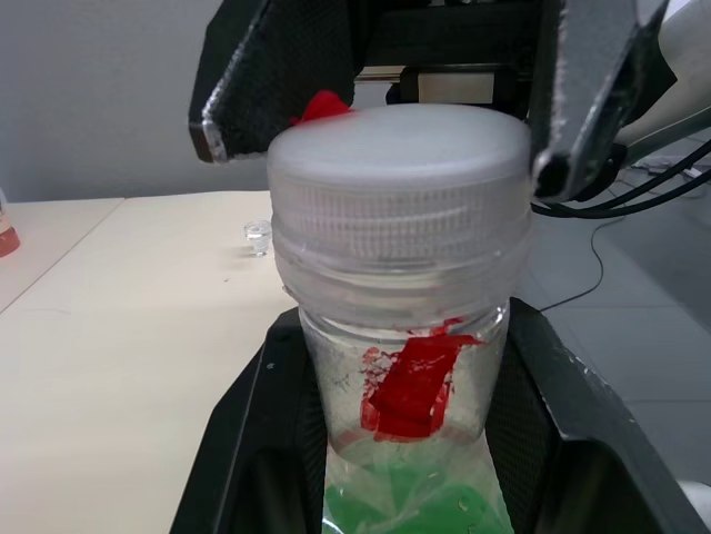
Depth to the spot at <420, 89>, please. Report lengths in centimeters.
11
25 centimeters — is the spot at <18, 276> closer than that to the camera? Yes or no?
No.
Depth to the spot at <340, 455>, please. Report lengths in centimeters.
8
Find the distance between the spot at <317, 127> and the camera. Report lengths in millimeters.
62
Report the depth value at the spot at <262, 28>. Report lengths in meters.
0.06
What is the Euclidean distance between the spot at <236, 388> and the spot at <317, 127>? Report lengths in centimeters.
4
